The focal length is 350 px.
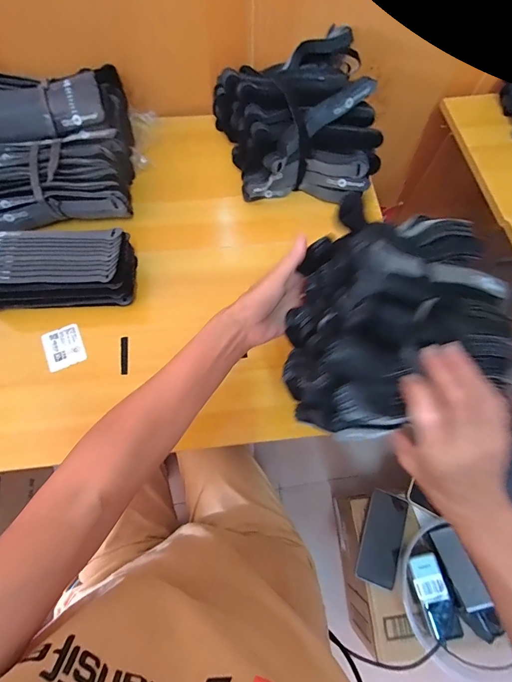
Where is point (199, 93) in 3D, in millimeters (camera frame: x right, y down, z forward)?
(-124, -540, 767)

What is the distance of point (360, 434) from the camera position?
27.2cm

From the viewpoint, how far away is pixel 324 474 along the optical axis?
3.162 feet

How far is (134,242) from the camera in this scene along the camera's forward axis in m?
0.559

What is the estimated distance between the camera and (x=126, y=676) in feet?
0.668

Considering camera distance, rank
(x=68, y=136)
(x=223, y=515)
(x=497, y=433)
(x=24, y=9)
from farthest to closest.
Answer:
(x=24, y=9) > (x=68, y=136) > (x=223, y=515) > (x=497, y=433)

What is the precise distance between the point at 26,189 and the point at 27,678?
52.9 centimetres

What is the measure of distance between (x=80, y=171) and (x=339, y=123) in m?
0.391

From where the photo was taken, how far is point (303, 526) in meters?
0.946

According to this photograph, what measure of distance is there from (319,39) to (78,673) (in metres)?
0.790

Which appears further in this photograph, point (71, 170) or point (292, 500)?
point (292, 500)

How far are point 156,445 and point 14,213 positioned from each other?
1.333ft

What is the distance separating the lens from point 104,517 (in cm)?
28.4

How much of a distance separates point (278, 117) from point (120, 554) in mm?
665

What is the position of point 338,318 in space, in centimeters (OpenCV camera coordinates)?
(6.9, -1.9, 29.7)

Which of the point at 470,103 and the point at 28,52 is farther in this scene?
the point at 28,52

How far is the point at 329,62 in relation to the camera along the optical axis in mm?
591

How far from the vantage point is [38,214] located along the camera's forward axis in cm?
50.3

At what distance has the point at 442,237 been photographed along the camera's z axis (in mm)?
373

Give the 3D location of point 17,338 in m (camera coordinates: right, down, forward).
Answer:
(-0.333, -0.003, 0.492)

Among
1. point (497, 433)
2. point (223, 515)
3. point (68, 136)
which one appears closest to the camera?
point (497, 433)

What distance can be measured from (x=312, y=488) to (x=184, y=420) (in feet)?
2.442

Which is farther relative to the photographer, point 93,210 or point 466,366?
point 93,210
